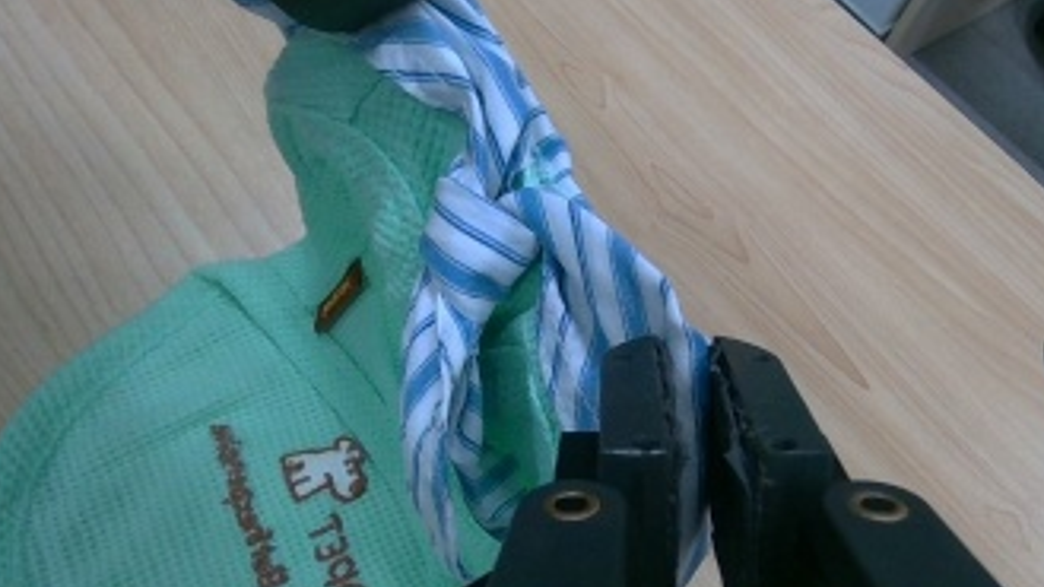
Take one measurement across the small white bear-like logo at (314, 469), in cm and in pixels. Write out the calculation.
Real span ~ 2.3 cm
Edge pixels: (284, 469), (363, 469)
Span in pixels = 363 - 284 = 79 px
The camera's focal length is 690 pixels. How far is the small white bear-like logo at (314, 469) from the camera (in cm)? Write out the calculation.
Distance = focal length * real span / span in pixels = 690 * 2.3 / 79 = 20.1 cm
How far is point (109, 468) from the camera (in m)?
0.20
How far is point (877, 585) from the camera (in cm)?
5.7
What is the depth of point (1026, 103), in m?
1.37
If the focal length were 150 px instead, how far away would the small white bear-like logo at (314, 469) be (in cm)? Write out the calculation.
Distance = focal length * real span / span in pixels = 150 * 2.3 / 79 = 4.4 cm
